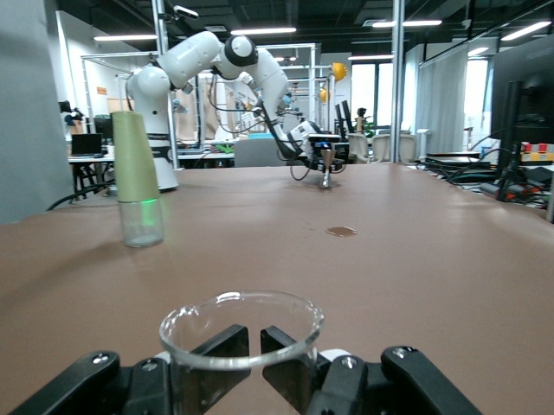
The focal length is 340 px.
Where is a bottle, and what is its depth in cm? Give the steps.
Location: (133, 163)
Endpoints: (128, 112), (145, 246)
Span in the image = sqrt((145 - 128)^2 + (246 - 112)^2) = 135 px
Physical span: about 23.1 cm
Depth = focal length * physical span / span in the image = 340 * 23.1 / 135 = 58.2 cm
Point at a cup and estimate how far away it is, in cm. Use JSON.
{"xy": [241, 347], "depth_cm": 13.4}
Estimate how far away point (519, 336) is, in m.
0.320
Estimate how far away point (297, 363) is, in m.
0.109
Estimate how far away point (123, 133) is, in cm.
55.6
